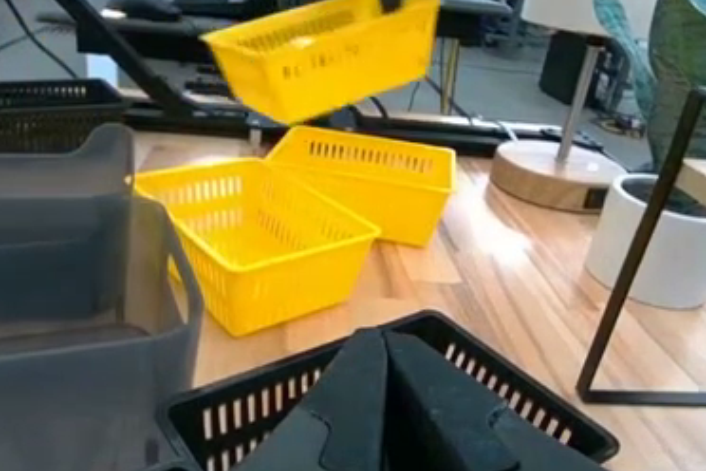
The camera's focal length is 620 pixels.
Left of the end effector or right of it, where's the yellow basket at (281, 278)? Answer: Left.
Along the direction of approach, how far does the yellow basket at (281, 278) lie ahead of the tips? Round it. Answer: ~10 in.
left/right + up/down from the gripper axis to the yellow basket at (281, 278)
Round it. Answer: 2 in left, 4 in down.
